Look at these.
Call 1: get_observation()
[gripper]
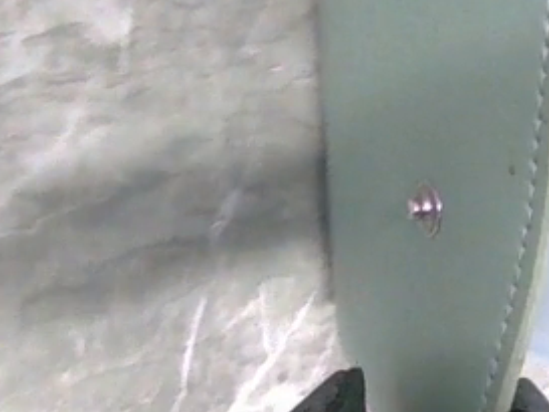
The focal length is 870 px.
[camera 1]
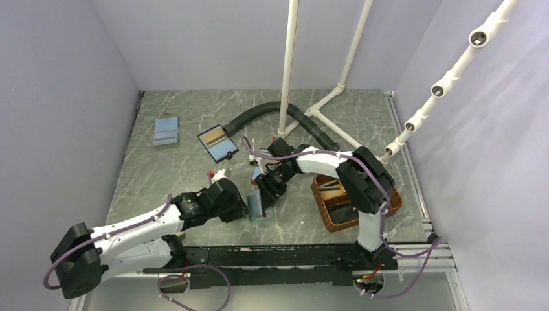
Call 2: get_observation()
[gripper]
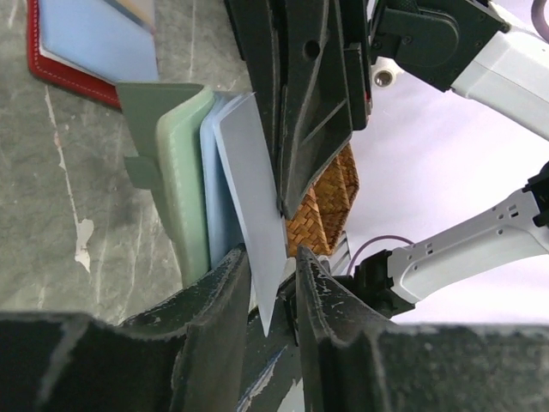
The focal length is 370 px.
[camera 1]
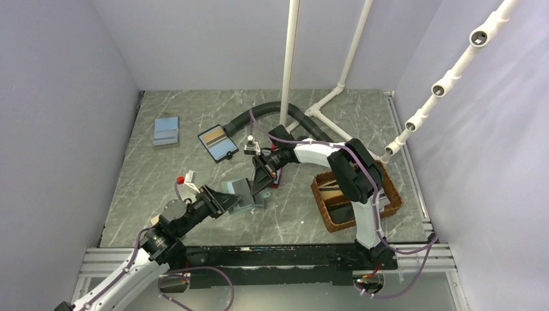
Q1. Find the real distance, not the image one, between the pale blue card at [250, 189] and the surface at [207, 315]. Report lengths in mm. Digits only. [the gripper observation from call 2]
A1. 77

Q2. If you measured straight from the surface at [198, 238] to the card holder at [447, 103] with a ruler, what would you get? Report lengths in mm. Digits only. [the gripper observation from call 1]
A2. 70

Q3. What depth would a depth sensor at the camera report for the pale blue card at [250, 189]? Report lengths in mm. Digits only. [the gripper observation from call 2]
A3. 149

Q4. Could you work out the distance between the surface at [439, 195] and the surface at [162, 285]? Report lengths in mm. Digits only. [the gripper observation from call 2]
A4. 641

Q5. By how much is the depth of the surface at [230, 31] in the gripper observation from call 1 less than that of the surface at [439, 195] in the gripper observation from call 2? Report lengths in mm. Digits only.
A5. 584

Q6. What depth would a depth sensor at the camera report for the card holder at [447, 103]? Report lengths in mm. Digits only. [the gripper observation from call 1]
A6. 136

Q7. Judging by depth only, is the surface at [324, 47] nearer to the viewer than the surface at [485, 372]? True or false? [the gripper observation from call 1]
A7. false

